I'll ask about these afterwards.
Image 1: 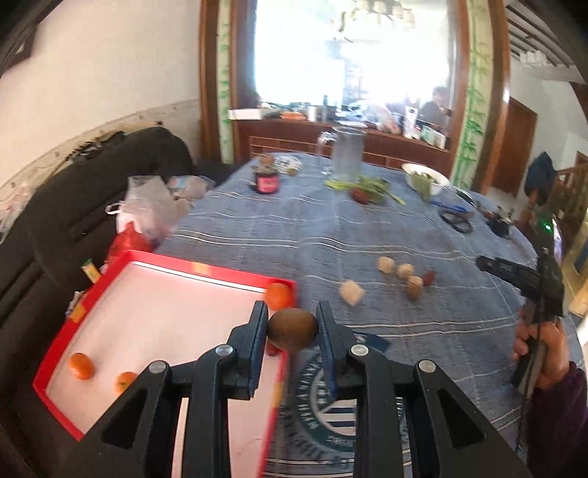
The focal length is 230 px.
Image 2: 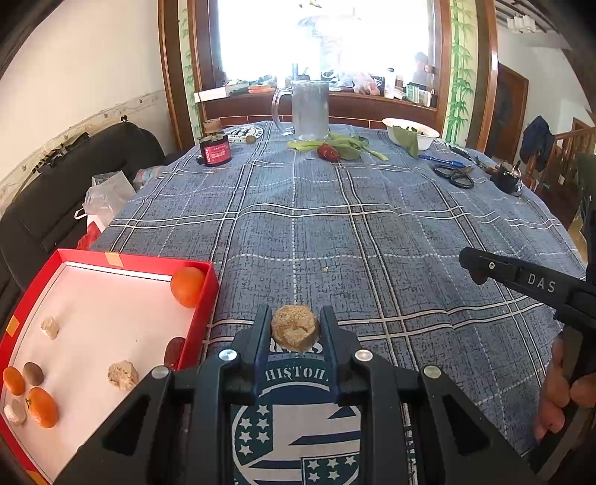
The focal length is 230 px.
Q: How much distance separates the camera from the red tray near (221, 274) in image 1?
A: 10.9 inches
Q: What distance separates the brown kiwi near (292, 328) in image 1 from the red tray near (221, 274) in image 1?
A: 7.6 inches
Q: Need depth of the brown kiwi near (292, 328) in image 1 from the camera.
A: 4.1 inches
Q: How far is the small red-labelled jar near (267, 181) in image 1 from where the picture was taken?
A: 19.2 inches
